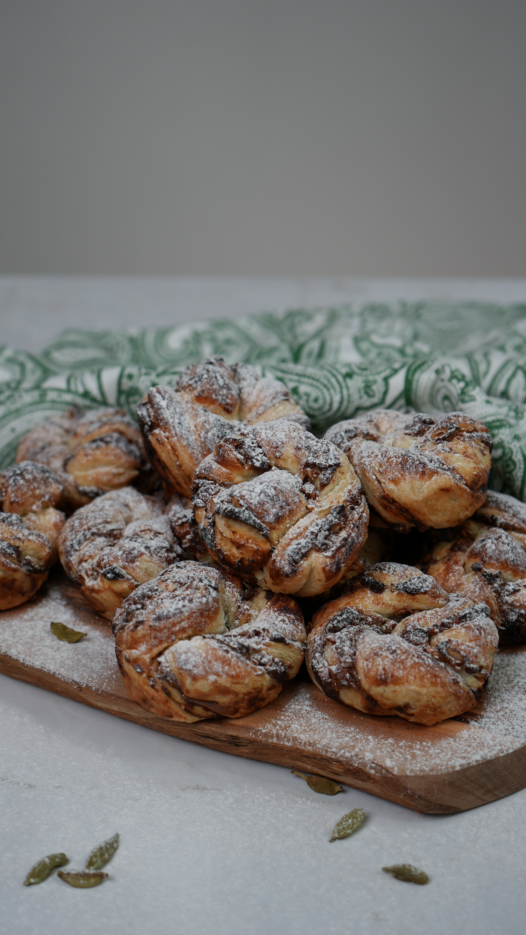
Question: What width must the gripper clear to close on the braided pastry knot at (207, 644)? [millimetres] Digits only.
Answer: 82

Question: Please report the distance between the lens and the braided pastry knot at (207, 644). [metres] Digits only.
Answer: 0.458

